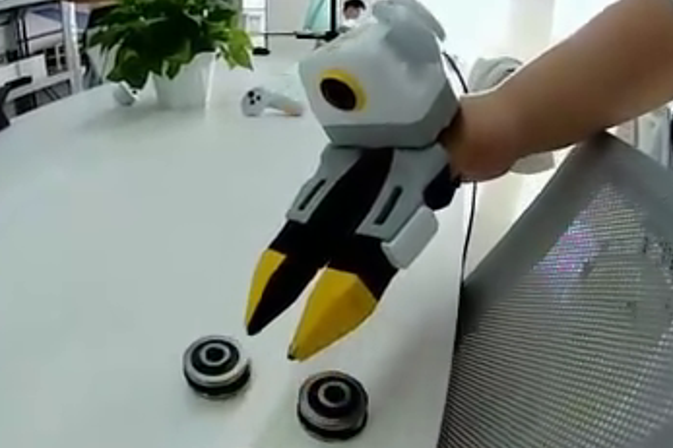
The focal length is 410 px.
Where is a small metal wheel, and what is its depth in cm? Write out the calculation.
Location: (334, 402)
Opposite edges: (299, 405), (367, 405)
Span in pixels = 367 - 299 = 68 px
Physical span ≈ 4.0 cm
Distance = focal length * physical span / span in pixels = 410 * 4.0 / 68 = 24.1 cm
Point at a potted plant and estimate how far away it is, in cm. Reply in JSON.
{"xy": [165, 33], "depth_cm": 69.4}
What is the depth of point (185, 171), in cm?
54.4
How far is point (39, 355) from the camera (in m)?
0.271
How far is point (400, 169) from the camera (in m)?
0.208
